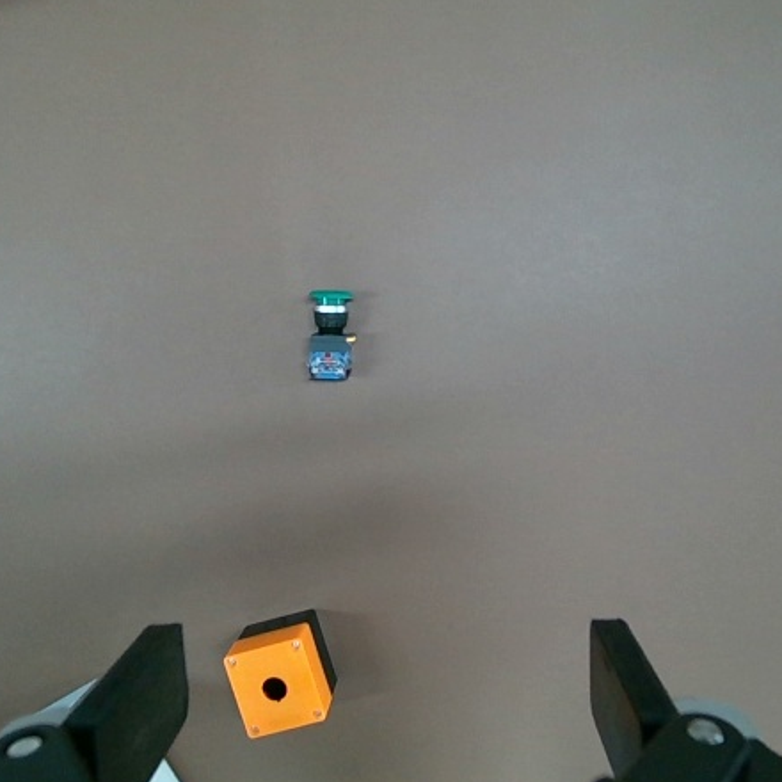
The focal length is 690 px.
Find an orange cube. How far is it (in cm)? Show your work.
Position in the image: (281, 672)
Endpoints: (231, 688), (329, 663)
Span in pixels = sqrt((329 - 231)**2 + (688 - 663)**2) = 101 px
Real span ~ 8.8 cm
Distance from the camera = focal length * real span / span in pixels = 690 * 8.8 / 101 = 60.1 cm
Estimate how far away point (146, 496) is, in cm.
65.3
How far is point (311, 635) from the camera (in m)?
0.626
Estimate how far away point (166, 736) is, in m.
0.138
